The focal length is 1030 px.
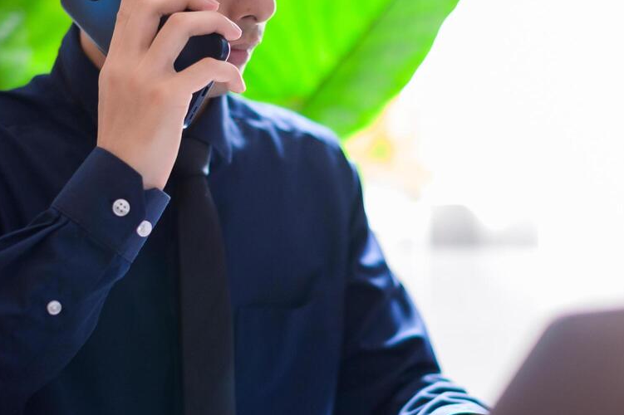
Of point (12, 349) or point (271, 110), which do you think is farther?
point (271, 110)

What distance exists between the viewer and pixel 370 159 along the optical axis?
201 cm

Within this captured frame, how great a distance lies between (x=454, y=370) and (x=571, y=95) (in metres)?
0.59

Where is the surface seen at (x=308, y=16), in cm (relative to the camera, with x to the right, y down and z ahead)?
(0, -29, 155)

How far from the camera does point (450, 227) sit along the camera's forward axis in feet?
6.77

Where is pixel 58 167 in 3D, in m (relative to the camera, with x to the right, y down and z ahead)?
(-0.25, -0.04, 1.02)

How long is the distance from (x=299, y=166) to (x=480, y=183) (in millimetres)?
895

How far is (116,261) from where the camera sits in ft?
2.49

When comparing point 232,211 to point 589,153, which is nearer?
point 232,211

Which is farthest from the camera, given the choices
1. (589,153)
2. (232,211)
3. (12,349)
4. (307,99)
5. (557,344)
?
(589,153)

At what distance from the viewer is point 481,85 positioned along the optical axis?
6.52 ft

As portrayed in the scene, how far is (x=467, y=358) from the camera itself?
80.8 inches

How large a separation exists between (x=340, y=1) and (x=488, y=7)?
21.2 inches

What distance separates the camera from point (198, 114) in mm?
1074

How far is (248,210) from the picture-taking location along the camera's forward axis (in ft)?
3.65

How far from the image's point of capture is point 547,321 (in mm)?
373

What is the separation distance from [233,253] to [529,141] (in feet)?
3.40

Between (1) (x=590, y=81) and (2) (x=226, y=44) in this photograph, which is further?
(1) (x=590, y=81)

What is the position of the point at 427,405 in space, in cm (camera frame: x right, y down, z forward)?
(11, 18, 93)

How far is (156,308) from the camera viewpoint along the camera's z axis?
1019mm

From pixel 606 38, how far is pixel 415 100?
0.38 m

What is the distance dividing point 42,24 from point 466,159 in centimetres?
84

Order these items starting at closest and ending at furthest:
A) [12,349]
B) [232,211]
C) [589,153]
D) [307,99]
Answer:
[12,349] < [232,211] < [307,99] < [589,153]
